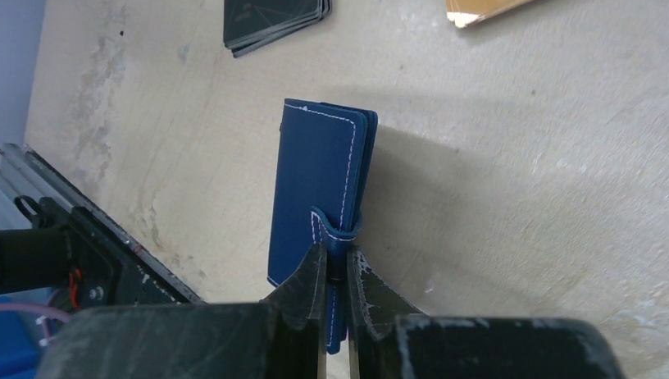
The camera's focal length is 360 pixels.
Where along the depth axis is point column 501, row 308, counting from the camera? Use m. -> 0.163 metres.
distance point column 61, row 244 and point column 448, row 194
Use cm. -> 40.0 centimetres.
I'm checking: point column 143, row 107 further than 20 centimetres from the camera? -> Yes.
